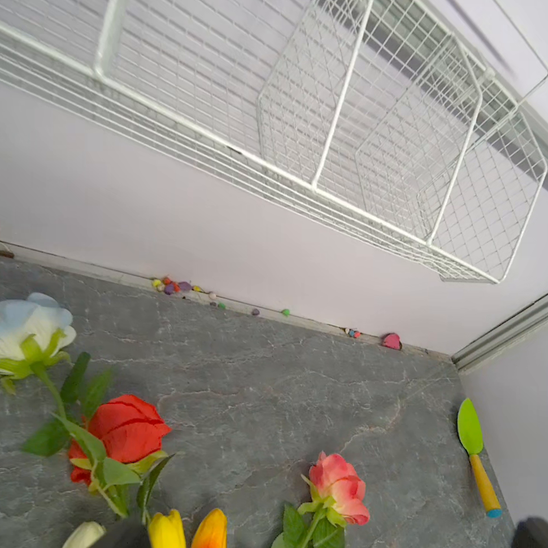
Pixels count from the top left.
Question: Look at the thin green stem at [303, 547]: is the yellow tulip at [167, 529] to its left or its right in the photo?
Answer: left

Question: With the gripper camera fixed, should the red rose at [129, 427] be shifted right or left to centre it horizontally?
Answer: right

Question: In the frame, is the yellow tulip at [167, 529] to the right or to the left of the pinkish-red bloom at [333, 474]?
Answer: left

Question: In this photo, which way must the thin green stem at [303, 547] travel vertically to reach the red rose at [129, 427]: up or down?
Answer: up

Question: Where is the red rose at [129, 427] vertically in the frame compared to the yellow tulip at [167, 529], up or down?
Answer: up

